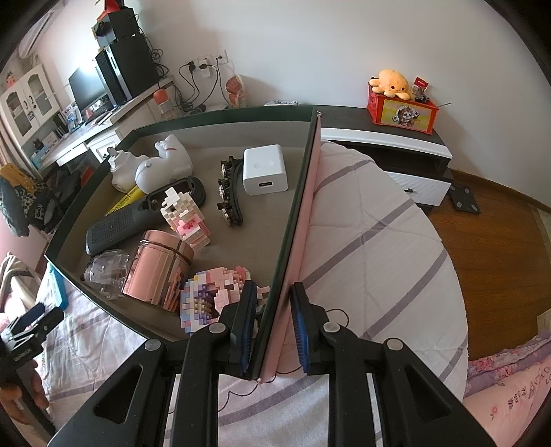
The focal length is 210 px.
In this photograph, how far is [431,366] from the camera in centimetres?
9.2

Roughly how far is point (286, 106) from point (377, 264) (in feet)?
0.588

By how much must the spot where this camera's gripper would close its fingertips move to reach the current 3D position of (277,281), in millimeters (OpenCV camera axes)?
(2, -14, -28)

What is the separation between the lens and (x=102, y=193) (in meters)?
0.230

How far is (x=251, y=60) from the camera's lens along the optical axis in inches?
31.85

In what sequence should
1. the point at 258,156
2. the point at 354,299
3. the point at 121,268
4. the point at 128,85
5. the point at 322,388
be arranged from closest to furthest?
the point at 322,388 → the point at 354,299 → the point at 121,268 → the point at 258,156 → the point at 128,85

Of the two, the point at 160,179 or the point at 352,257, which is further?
the point at 160,179

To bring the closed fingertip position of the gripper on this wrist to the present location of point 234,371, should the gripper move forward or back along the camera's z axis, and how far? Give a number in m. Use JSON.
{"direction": "back", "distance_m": 0.063}

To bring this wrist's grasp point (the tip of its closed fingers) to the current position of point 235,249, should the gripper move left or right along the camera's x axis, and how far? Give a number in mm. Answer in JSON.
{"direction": "left", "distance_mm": 30}

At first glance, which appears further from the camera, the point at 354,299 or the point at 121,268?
the point at 121,268

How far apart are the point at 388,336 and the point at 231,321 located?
0.337ft

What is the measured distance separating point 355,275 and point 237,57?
117.6 cm

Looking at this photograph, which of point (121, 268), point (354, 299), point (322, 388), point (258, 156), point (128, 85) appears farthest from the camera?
point (128, 85)

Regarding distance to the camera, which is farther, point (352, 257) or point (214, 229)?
point (214, 229)

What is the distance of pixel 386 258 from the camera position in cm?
14.4

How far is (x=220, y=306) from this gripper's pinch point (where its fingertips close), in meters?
0.033

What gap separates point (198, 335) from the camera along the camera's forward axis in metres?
0.072

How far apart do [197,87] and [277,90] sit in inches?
18.56

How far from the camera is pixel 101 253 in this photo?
0.561 ft

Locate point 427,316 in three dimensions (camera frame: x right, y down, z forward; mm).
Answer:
(111, 58, 113)

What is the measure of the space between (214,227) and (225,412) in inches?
5.91

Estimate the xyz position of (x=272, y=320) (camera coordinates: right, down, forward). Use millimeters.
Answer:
(1, 40, 94)

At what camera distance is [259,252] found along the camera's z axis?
0.535 ft

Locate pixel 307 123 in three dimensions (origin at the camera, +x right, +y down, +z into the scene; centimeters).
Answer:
(3.8, -11.9, 20.3)

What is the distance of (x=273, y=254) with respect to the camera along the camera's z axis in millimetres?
160

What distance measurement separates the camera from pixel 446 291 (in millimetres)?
119

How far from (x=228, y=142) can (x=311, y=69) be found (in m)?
0.942
